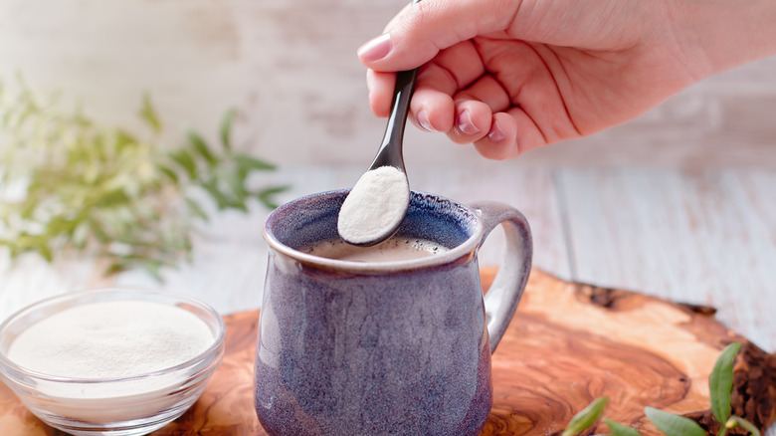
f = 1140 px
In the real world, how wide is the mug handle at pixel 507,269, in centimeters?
2.3 cm.
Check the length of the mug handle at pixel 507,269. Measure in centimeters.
6.2 cm.
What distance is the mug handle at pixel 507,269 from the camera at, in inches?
19.1 in.
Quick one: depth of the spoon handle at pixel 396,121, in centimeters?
49.5 cm.
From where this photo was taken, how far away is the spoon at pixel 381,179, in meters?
0.464 m.
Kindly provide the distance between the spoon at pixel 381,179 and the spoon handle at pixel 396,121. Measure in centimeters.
4.1 cm.
